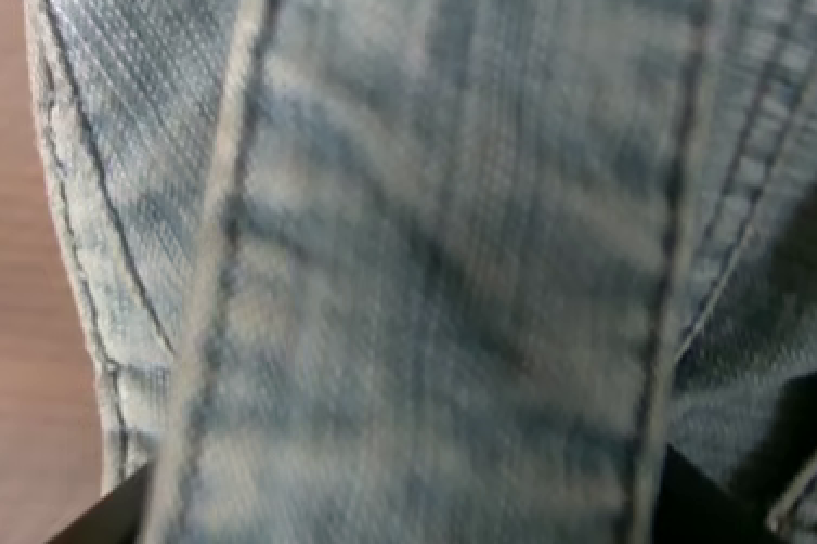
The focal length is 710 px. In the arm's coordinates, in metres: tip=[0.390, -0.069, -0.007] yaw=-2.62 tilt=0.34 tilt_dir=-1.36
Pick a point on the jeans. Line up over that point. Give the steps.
Jeans: pixel (577, 111)
Where the gripper would land: (414, 427)
Offset right in the image ≈ 0.017 m
Offset up in the image ≈ 0.046 m
Image right, in the arm's axes = (cos(yaw), sin(yaw)) = (cos(-2.62), sin(-2.62)) = (-0.867, -0.498)
Image up, in the arm's axes = (-sin(yaw), cos(yaw)) = (0.498, -0.867)
Move = offset right · image right + offset up · image up = 0.017 · (-0.867, -0.498) + 0.046 · (0.498, -0.867) = (0.008, -0.048) m
New position = tip + move = (0.390, -0.069) + (0.008, -0.048) = (0.398, -0.117) m
Distance to move = √(0.008² + (-0.048)²) = 0.049 m
Already lined up (within 0.02 m)? 0.049 ≥ 0.02, so no
